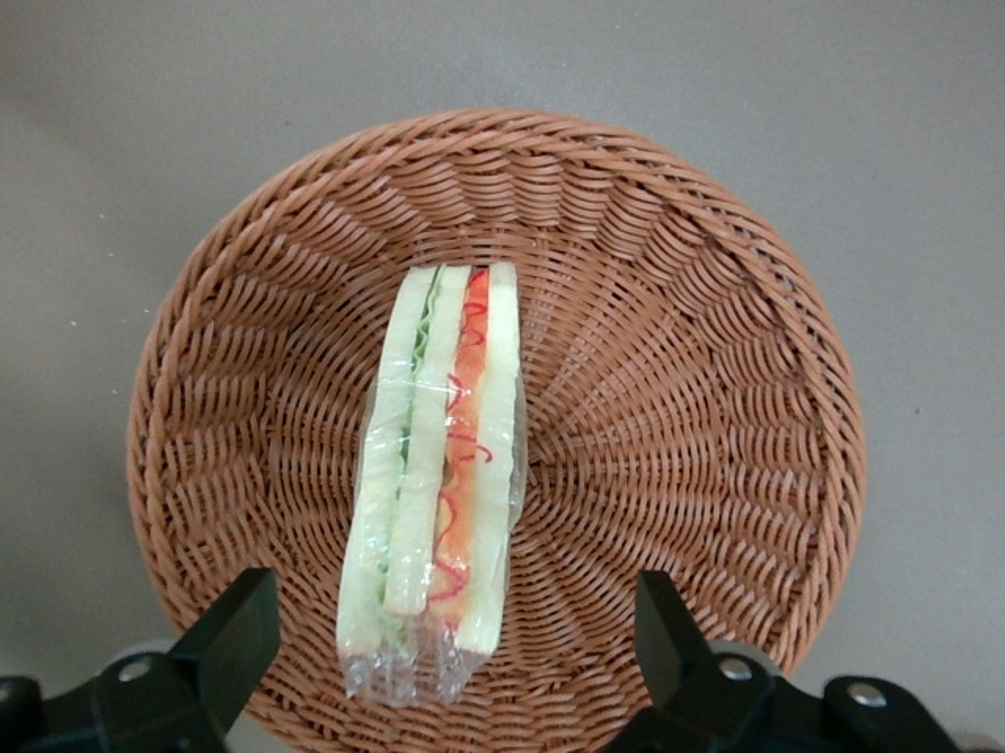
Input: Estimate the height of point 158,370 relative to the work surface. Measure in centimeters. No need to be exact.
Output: 5 centimetres
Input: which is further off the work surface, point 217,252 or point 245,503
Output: Point 217,252
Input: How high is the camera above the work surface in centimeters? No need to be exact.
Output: 28 centimetres
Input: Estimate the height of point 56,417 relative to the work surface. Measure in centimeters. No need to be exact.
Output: 0 centimetres
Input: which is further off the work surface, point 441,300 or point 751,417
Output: Point 441,300
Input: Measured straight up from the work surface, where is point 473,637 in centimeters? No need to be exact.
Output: 13 centimetres
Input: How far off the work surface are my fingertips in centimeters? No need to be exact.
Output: 13 centimetres
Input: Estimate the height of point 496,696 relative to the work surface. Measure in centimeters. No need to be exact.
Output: 2 centimetres
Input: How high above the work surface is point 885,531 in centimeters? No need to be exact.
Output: 0 centimetres
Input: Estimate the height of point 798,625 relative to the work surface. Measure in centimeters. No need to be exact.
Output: 6 centimetres
